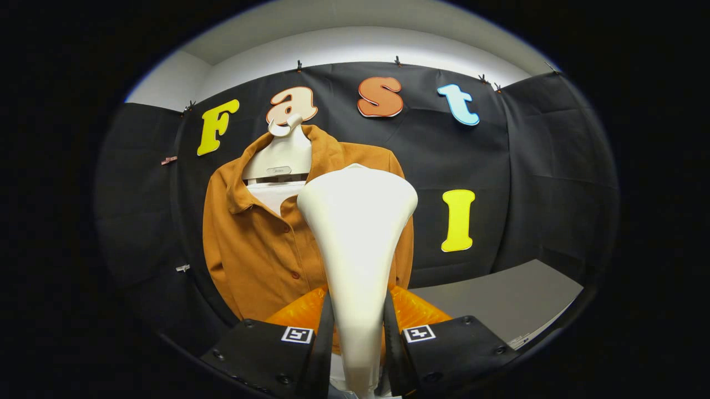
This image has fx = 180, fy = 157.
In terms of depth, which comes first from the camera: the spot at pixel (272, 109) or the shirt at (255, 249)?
shirt at (255, 249)
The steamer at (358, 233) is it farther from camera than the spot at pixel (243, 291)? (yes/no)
no
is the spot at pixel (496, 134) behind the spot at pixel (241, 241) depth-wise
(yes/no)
yes
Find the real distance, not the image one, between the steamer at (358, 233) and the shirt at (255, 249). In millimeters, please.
249
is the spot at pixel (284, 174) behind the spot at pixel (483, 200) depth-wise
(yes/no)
no
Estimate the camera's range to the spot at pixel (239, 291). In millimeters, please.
262
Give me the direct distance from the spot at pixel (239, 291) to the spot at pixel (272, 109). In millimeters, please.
877
